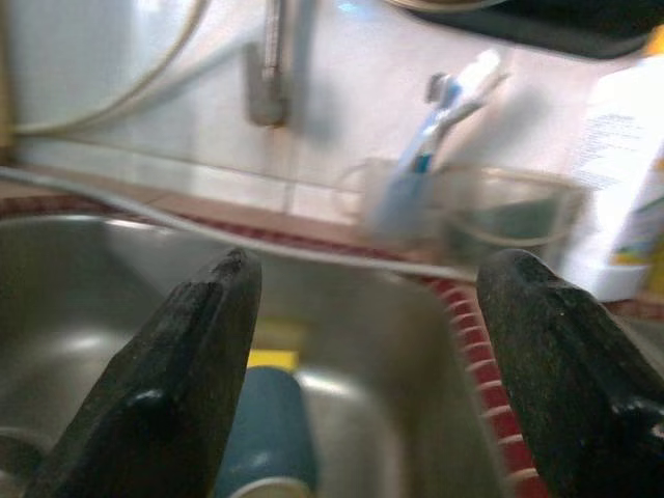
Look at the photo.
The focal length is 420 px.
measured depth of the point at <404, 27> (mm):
395
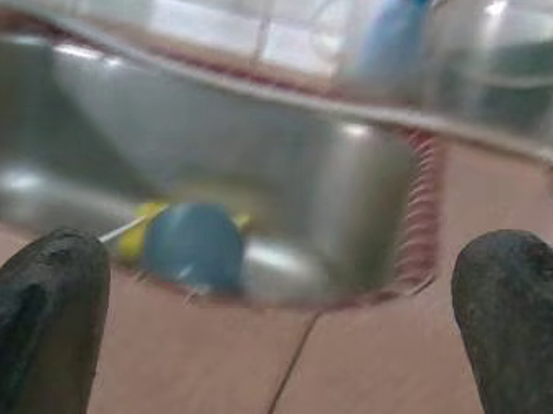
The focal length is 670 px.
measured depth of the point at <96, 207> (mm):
579
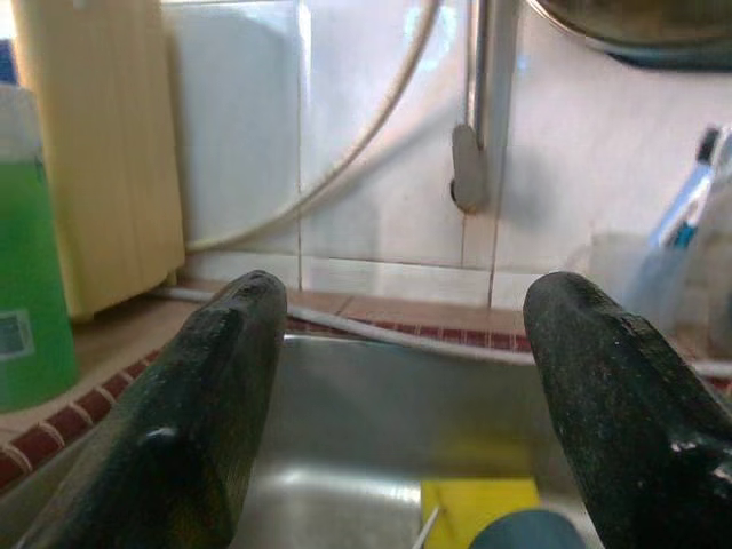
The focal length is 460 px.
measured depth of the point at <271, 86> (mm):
432
